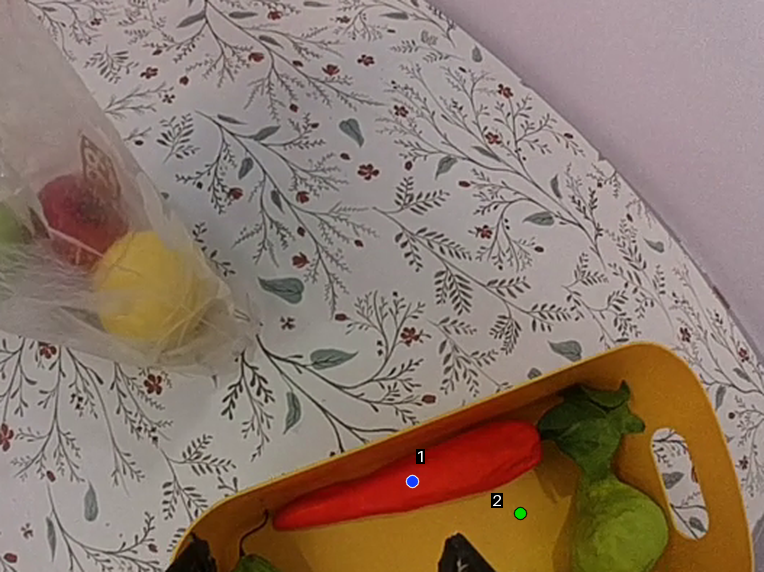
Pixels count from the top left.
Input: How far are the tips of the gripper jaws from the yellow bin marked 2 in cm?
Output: 26.9
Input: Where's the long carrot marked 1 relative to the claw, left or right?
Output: right
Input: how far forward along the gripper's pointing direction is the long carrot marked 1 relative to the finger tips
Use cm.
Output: 14.6
